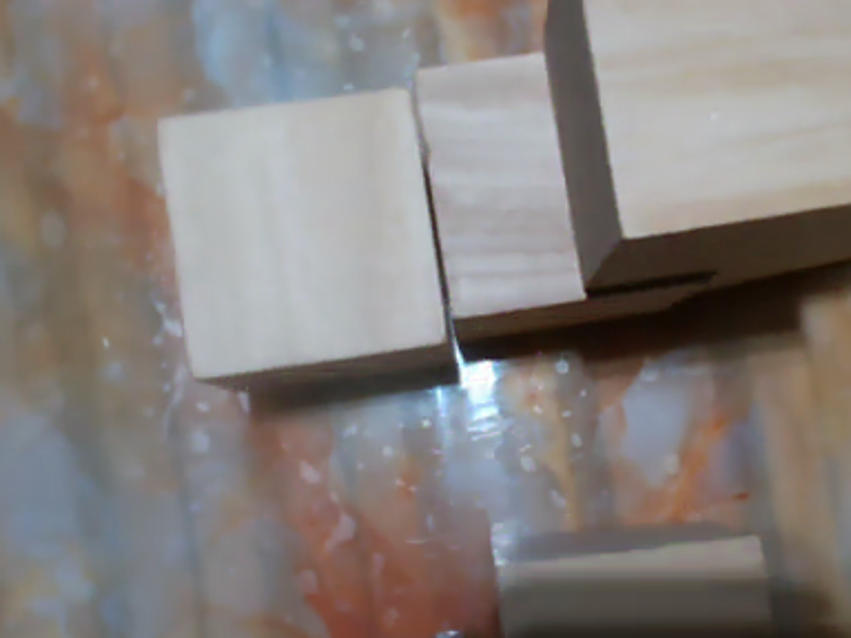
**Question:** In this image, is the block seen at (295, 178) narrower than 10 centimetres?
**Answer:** Yep

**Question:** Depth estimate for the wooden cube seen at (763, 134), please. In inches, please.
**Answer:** 6.8 inches

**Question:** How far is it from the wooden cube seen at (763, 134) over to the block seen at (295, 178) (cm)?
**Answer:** 10.7 centimetres

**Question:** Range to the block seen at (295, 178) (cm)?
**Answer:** 22.8 centimetres

